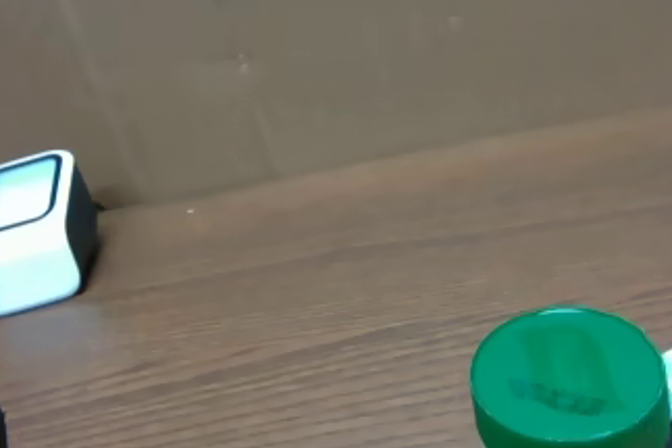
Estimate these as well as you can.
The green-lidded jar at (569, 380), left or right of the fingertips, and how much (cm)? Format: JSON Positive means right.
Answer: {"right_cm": 7.4}
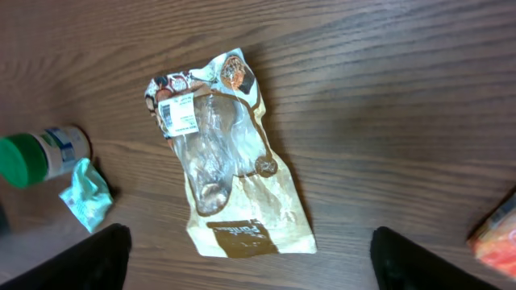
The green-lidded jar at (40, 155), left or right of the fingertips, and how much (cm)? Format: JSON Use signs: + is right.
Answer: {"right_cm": -26.6}
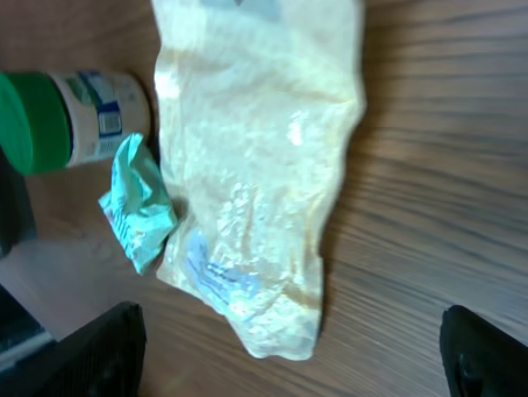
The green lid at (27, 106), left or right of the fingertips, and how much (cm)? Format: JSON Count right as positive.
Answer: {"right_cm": -16.3}
